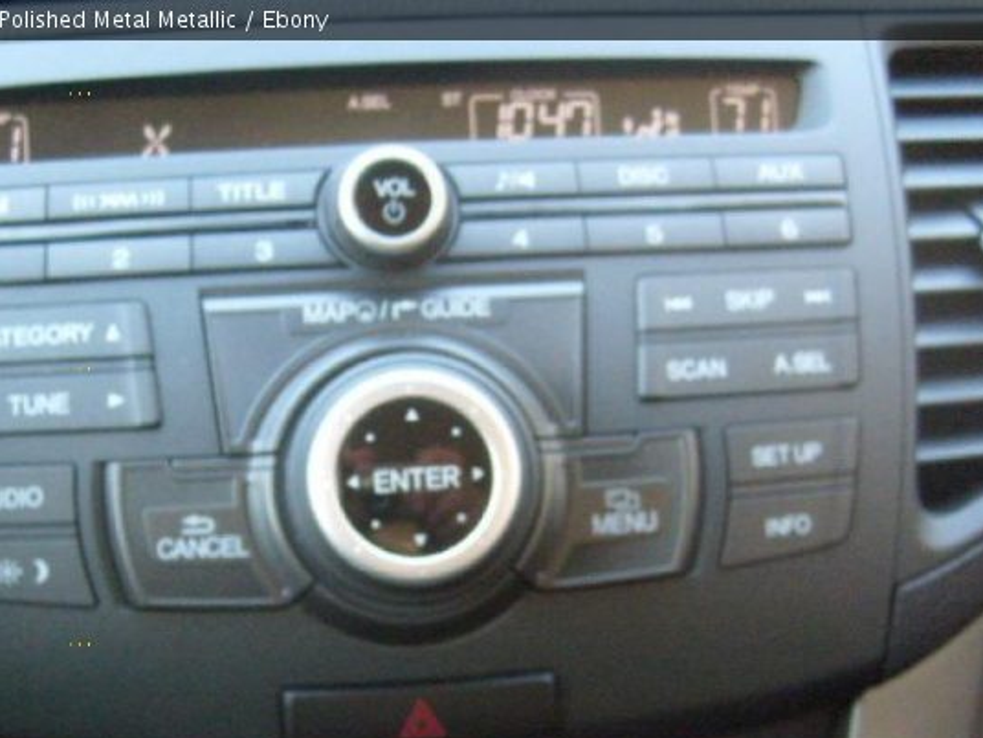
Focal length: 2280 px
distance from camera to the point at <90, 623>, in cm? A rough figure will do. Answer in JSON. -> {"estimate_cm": 58}
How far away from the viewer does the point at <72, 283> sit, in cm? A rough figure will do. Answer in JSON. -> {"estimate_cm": 57}
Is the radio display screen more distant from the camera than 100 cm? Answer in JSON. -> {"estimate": false}
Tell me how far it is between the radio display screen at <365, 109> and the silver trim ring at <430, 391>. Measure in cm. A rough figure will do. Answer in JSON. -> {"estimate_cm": 8}
